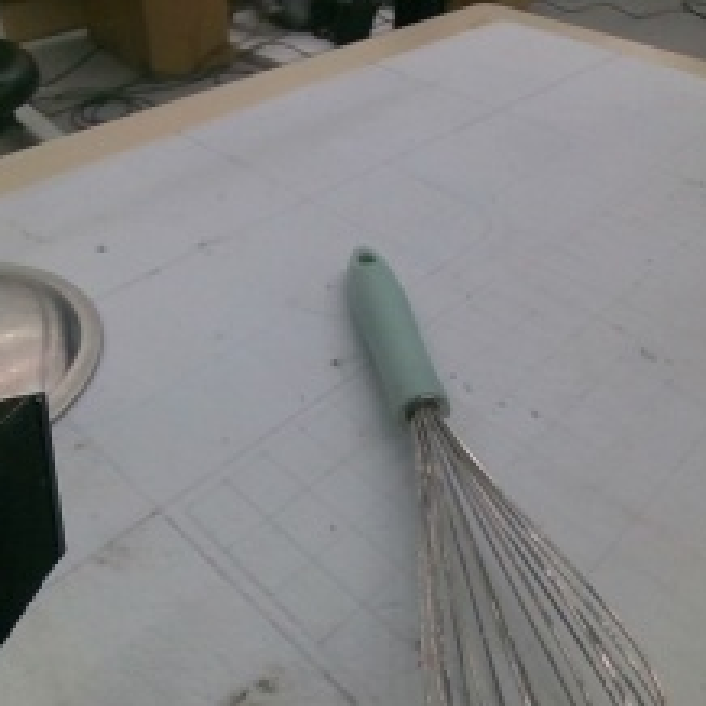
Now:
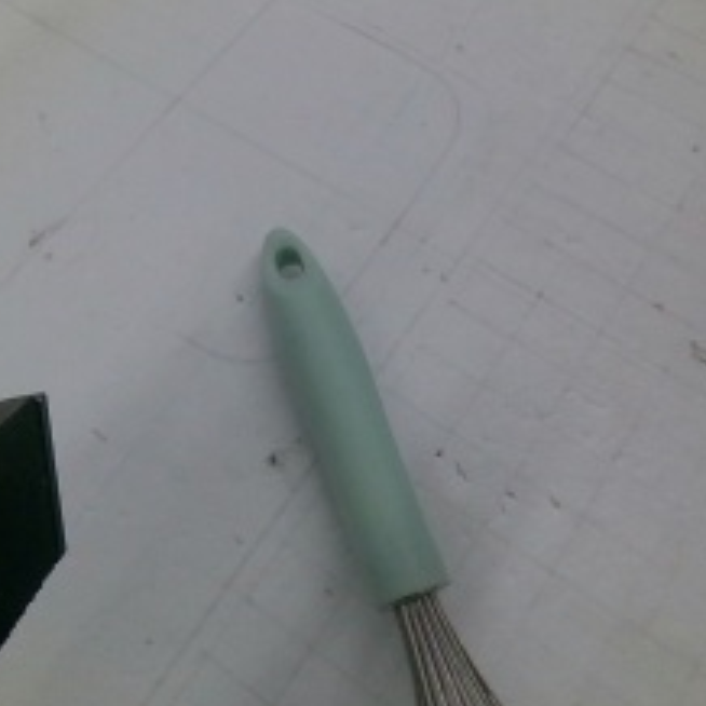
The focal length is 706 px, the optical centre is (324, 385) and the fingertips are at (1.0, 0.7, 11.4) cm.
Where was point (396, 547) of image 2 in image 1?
[414, 375]
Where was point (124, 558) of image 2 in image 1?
[220, 396]
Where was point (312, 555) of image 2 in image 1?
[354, 413]
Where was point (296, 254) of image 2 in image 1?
[372, 257]
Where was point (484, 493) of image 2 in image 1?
[483, 401]
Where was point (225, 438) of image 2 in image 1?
[304, 349]
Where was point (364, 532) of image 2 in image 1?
[393, 371]
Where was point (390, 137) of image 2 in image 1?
[442, 230]
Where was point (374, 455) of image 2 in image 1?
[407, 338]
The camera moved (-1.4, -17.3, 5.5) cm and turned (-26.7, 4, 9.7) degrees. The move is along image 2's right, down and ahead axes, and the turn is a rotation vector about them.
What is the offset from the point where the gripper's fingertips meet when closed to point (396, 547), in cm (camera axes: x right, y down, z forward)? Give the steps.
Match in image 1: (414, 375)
Lens distortion: small
Without the rotation = (414, 375) rotated by (26.7, -4, -9.7) degrees = (338, 7)
Parallax in y = 7 - 547 = -540 px
Pixels from centre = 7 - 385 = -378 px
Depth = (focal length * move down - pixels from centre * move ahead) / parallax = (706 * (-17.3) - (-378) * 5.5) / (-540) = (-12213.8 - (-2079)) / (-540) = -10134.8 / (-540) = 18.8 cm
Right of the camera = (x - centre x) * depth / focal length = (396 - 324) * 18.8 / 706 = 1.9 cm
Down from the camera = (y - centre y) * depth / focal length = (547 - 385) * 18.8 / 706 = 4.3 cm
From the fingertips = (right, down, depth) - fingertips = (1.9, 4.3, 18.8) - (1.0, 0.7, 11.4) = (0.9, 3.6, 7.4) cm
If I closed now, would that point be between the fingertips? no
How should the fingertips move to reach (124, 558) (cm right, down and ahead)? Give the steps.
Match in image 1: (220, 396)
Lens distortion: small
Without the rotation = (220, 396) rotated by (26.7, -4, -9.7) degrees = (128, 68)
Parallax in y = 68 - 558 = -490 px
Pixels from centre = 68 - 385 = -317 px
Depth = (focal length * move down - pixels from centre * move ahead) / parallax = (706 * (-17.3) - (-317) * 5.5) / (-490) = (-12213.8 - (-1743.5)) / (-490) = -10470.3 / (-490) = 21.4 cm
Right of the camera = (x - centre x) * depth / focal length = (124 - 324) * 21.4 / 706 = -6.1 cm
Down from the camera = (y - centre y) * depth / focal length = (558 - 385) * 21.4 / 706 = 5.2 cm
From the fingertips = (right, down, depth) - fingertips = (-6.1, 5.2, 21.4) - (1.0, 0.7, 11.4) = (-7.1, 4.5, 10.0) cm
If I closed now, would that point be between the fingertips? no
